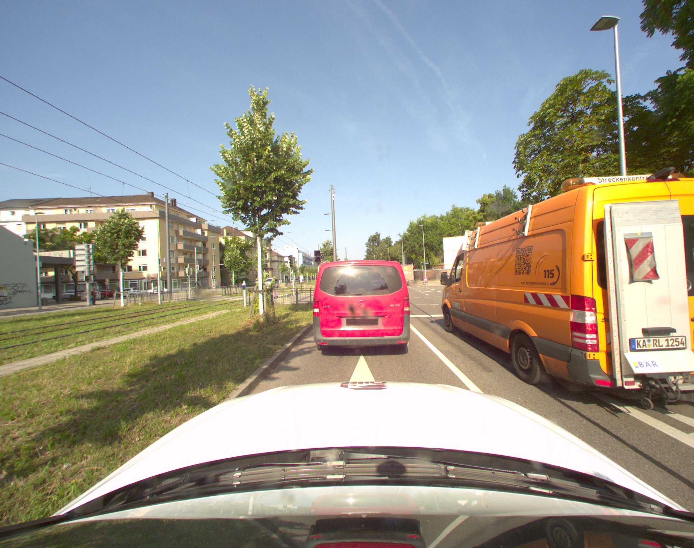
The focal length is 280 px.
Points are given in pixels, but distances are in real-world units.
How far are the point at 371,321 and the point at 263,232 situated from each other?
472 centimetres

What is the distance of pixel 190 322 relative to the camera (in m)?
10.1

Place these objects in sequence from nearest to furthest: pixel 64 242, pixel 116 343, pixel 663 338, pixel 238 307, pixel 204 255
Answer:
pixel 663 338 → pixel 116 343 → pixel 238 307 → pixel 64 242 → pixel 204 255

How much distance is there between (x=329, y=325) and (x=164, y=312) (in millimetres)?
13279

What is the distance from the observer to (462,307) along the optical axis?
6.26 m

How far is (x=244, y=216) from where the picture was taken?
8565 mm

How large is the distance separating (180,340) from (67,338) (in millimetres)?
4462

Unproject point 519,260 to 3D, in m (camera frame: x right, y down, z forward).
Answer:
(2.54, -0.20, 4.03)

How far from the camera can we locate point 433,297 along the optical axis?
1923 centimetres

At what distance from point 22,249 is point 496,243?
142 ft

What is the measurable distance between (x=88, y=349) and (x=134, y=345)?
0.93m

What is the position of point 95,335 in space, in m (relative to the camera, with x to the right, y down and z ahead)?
(-7.56, 1.83, 8.88)

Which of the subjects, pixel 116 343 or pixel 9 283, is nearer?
pixel 116 343

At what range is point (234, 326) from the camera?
28.6 ft

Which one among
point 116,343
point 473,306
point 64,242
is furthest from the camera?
point 64,242

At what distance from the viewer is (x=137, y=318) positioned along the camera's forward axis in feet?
42.5

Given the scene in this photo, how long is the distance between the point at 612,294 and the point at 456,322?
14.1ft

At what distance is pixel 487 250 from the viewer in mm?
5136

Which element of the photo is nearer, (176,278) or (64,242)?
(64,242)

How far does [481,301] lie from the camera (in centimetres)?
527

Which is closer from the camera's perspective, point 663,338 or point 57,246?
point 663,338

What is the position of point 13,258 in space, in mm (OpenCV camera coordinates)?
(-32578, -1467, 29213)

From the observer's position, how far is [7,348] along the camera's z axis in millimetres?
7424
